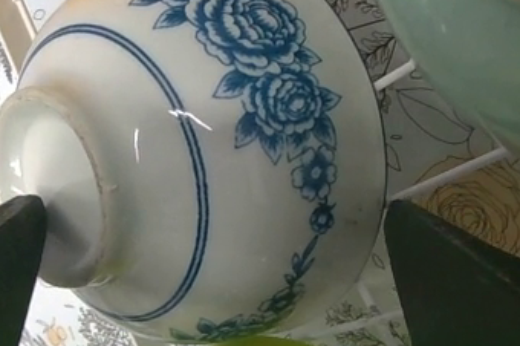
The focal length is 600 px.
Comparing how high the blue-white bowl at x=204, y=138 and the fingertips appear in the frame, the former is higher.
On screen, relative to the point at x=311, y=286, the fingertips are higher.
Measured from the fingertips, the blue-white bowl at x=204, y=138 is 1.2 in away.
